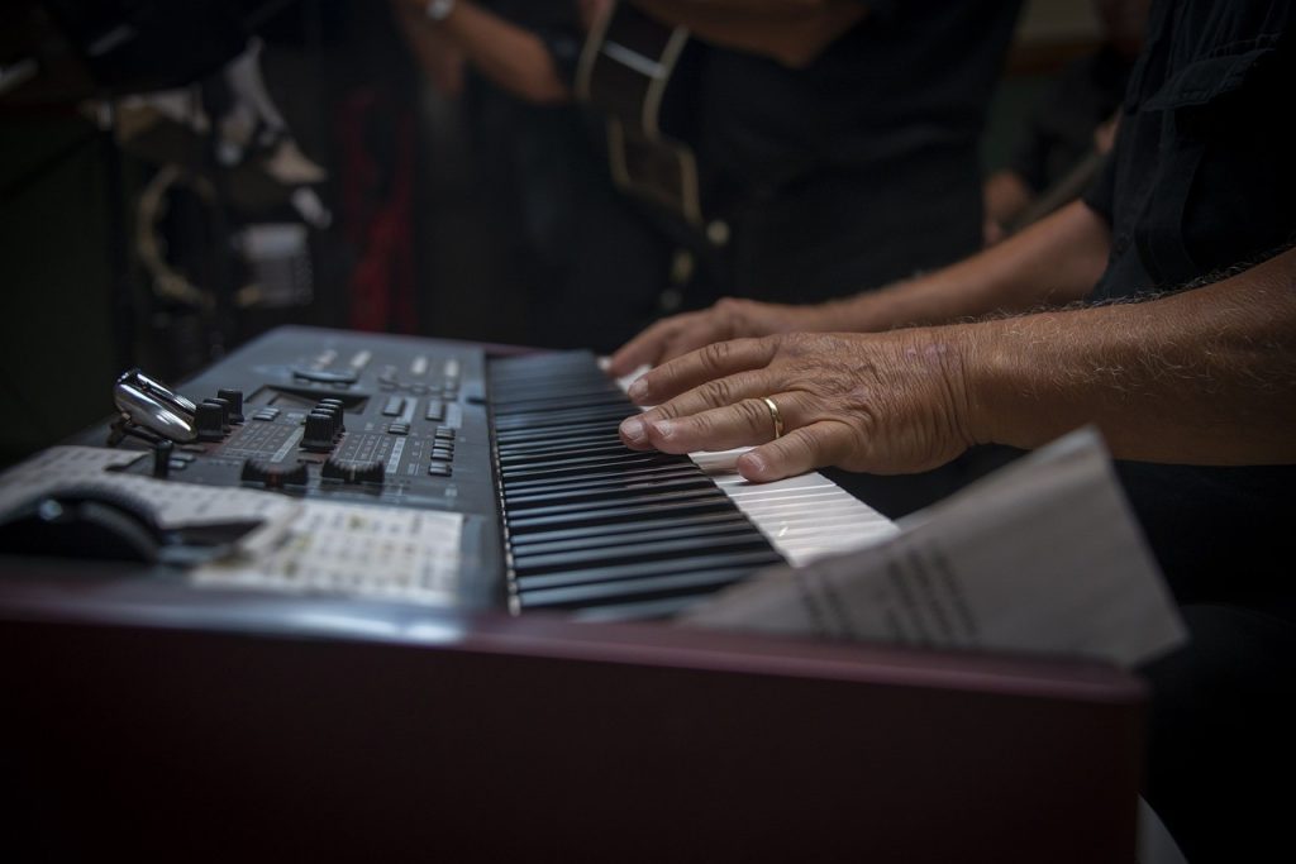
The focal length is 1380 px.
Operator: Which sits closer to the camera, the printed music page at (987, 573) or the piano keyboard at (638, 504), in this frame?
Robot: The printed music page.
